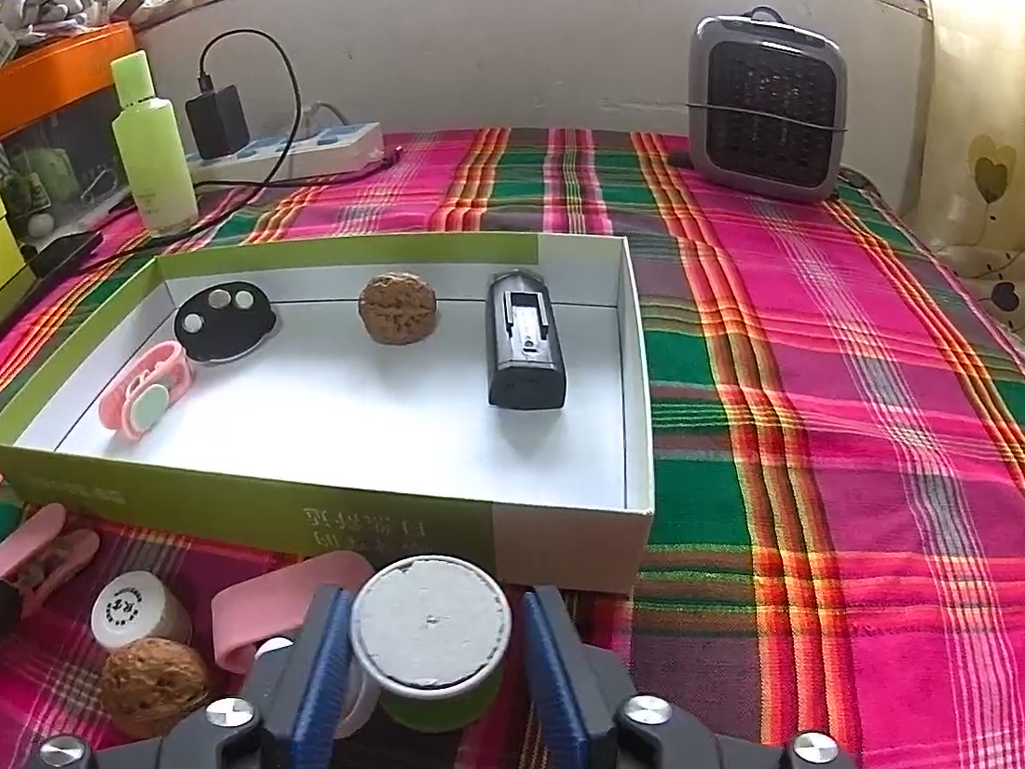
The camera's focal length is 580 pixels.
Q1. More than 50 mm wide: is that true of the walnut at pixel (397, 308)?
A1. nope

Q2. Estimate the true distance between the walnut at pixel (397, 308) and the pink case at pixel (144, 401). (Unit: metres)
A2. 0.110 m

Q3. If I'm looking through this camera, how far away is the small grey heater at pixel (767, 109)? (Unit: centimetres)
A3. 28.6 cm

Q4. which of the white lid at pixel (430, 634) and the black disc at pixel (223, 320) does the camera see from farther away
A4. the black disc

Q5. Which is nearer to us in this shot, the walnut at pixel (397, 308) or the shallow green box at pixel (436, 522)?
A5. the shallow green box

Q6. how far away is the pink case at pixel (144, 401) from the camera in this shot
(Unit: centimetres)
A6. 21.5 cm

